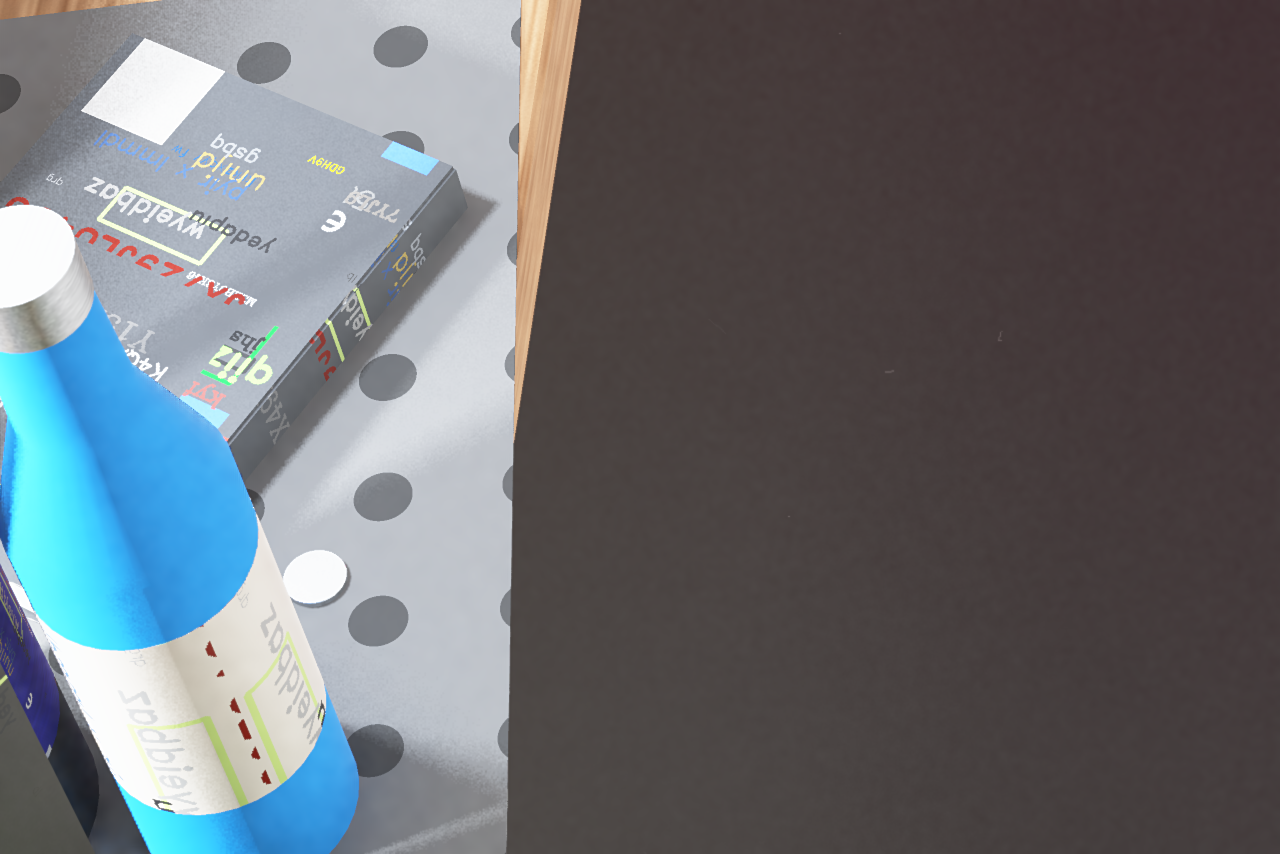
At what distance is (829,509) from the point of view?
93.20 inches

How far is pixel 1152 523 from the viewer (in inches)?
91.61

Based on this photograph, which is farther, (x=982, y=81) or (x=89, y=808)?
(x=982, y=81)

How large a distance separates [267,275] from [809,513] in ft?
3.60

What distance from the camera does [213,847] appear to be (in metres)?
1.17

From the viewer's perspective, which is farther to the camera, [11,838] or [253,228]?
[253,228]

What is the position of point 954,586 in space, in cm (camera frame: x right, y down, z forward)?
(16.2, 8.2, 232.4)

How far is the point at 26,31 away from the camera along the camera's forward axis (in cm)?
139.5

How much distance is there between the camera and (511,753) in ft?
7.57

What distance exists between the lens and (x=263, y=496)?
126.8cm

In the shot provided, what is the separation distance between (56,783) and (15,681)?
0.11 metres

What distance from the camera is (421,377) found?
1284mm

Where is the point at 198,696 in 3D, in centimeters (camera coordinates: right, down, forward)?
(-10.9, 6.7, 111.7)

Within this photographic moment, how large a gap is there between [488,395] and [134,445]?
0.743ft

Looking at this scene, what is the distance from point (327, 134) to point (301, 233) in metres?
0.04

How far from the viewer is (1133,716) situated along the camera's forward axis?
225.8cm

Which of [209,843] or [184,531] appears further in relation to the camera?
[209,843]
